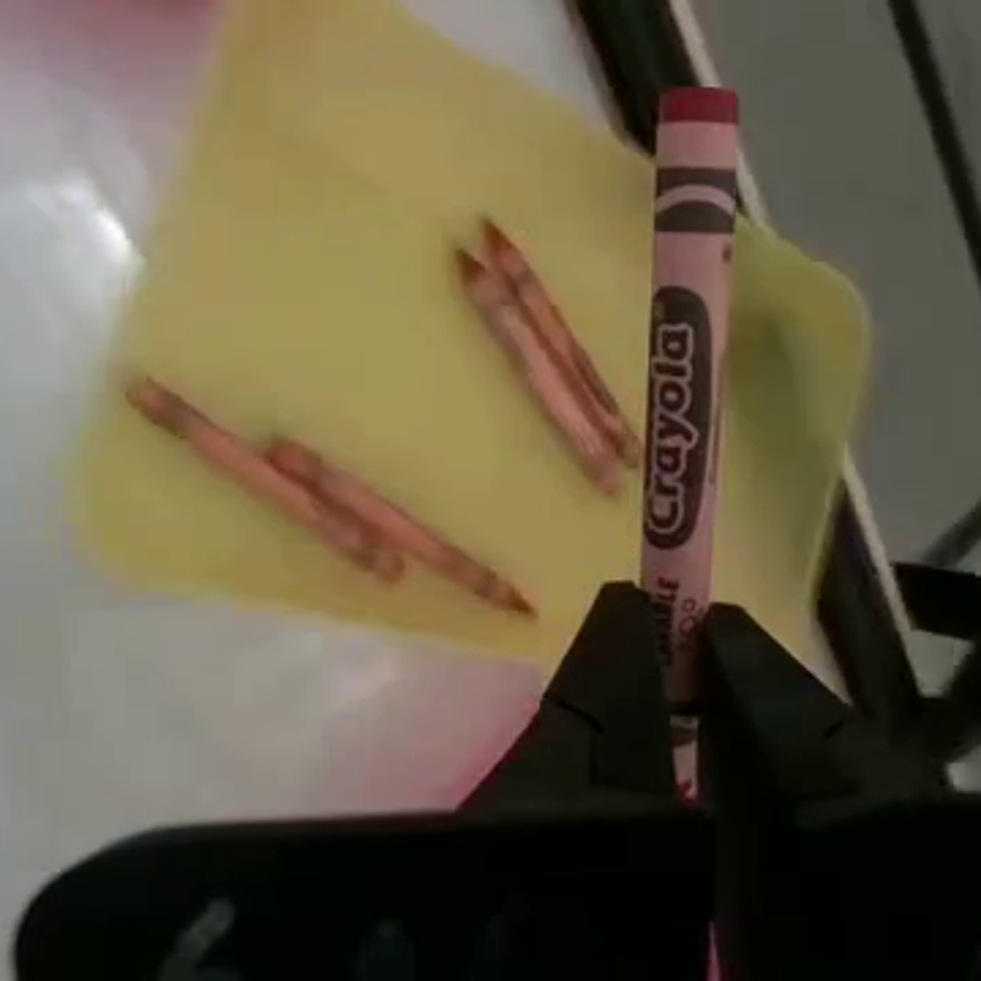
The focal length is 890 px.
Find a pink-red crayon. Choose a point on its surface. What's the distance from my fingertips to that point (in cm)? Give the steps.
Where the fingertips would meet: pixel (671, 645), depth ≈ 10.9 cm
Pink-red crayon: pixel (701, 118), depth ≈ 8.9 cm
Ahead = object depth − fingertip depth = 8.9 − 10.9 = -2.0 cm
Right of the fingertips ≈ 0.1 cm
Down from the fingertips ≈ -5.6 cm
Distance = √(ahead² + right² + down²) = √((-2.0)² + 0.1² + (-5.6)²) = 5.9 cm
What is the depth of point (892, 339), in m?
1.418
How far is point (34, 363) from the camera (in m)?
0.186
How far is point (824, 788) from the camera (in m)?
0.063
